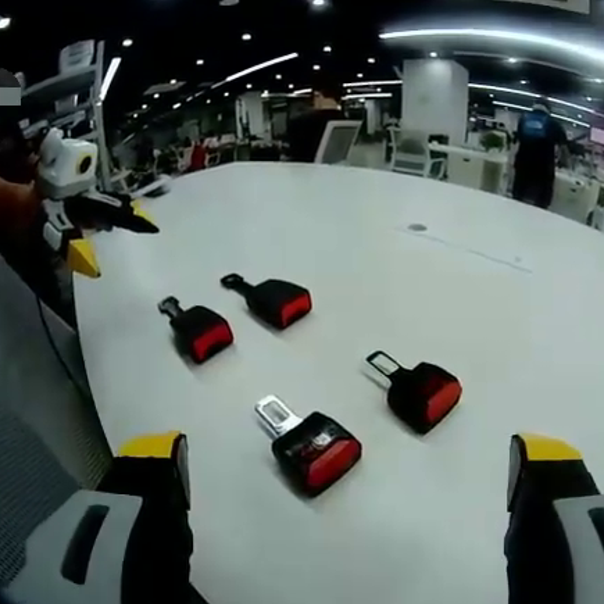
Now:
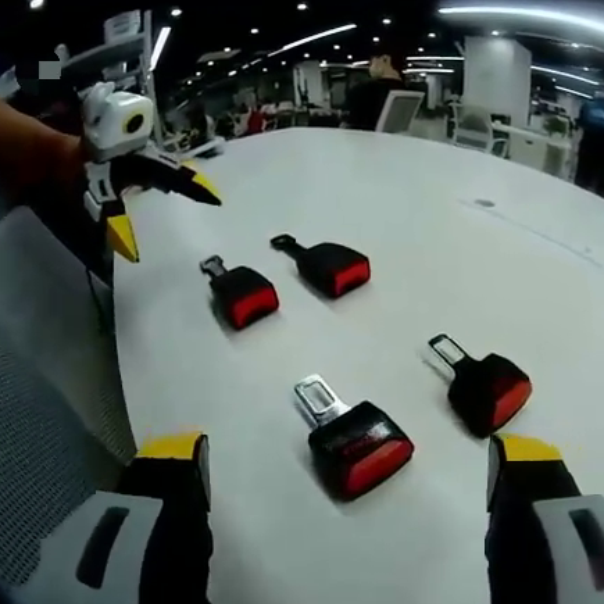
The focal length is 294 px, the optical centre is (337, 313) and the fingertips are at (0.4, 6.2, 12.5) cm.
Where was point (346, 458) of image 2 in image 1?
[304, 458]
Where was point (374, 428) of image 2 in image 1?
[325, 432]
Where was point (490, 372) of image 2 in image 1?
[421, 378]
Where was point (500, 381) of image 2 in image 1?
[430, 384]
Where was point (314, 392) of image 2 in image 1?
[272, 410]
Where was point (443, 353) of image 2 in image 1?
[380, 366]
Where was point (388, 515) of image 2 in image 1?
[347, 508]
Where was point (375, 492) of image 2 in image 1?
[334, 487]
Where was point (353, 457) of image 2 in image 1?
[310, 457]
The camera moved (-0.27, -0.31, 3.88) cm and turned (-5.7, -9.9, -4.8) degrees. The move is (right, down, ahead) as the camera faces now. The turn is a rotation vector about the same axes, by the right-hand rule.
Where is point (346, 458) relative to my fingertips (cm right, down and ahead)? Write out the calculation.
Same point in image 1: (304, 458)
Lens distortion: too large to triangulate
Depth ~ 14.8 cm
Right of the camera ~ 0.5 cm
Down from the camera ~ 8.0 cm
From the fingertips = (right, down, depth) - fingertips = (0.5, 8.0, 14.8) - (0.4, 6.2, 12.5) = (0.1, 1.8, 2.3) cm
Between the fingers? no
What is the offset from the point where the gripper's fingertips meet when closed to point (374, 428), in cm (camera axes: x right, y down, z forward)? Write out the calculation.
Same point in image 1: (325, 432)
Lens distortion: small
With the camera's turn undone = (325, 432) rotated by (5.7, 9.9, 4.8) degrees = (367, 400)
Disparity in y = 400 - 428 = -28 px
Pixels from centre = 400 - 313 = 87 px
Depth = (focal length * move down - pixels from centre * move ahead) / disparity = (294 * (-0.31) - 87 * 3.88) / (-28) = (-91.14 - 337.56) / (-28) = -428.7 / (-28) = 15.3 cm
Right of the camera ~ 2.0 cm
Down from the camera ~ 6.4 cm
From the fingertips = (right, down, depth) - fingertips = (2.0, 6.4, 15.3) - (0.4, 6.2, 12.5) = (1.6, 0.2, 2.8) cm
Between the fingers? no
